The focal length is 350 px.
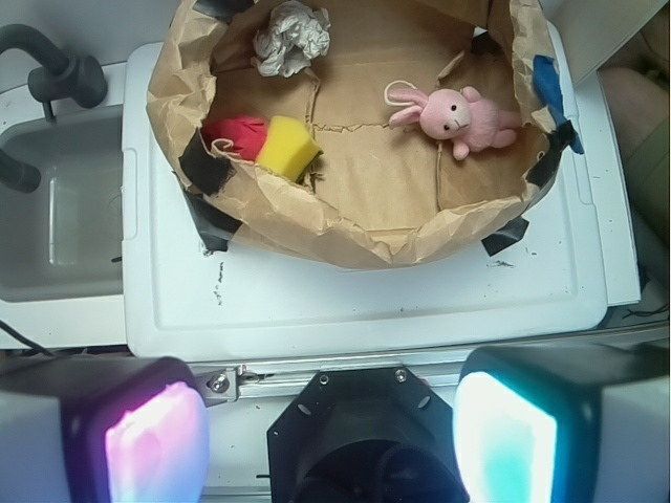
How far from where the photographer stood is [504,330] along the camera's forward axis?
11.26 inches

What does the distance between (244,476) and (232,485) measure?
0.049ft

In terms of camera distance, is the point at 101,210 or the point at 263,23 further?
the point at 101,210

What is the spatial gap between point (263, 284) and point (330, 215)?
0.469ft

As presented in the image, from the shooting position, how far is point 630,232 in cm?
29.3

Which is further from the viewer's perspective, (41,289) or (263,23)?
(41,289)

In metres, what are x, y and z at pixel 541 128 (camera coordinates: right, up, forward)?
(0.126, 0.073, 0.187)

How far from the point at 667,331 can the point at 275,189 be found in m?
0.371

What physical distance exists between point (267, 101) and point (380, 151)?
0.110 m

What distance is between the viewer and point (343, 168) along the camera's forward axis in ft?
0.972

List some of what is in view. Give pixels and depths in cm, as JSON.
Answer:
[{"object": "white board", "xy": [367, 304], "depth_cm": 29.2}, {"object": "sink", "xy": [52, 210], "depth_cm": 39.7}, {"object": "bag", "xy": [346, 236], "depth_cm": 16.9}, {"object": "bunny", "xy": [456, 115], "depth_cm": 25.3}]

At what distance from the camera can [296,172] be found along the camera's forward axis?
10.58 inches

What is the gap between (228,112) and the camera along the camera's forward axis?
30.8 centimetres

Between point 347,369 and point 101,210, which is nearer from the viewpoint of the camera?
point 347,369

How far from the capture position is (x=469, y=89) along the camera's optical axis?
0.862ft

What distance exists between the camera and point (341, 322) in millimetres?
291

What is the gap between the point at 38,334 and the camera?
0.324 m

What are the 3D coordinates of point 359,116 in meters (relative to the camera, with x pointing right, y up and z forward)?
(0.035, 0.123, 0.301)
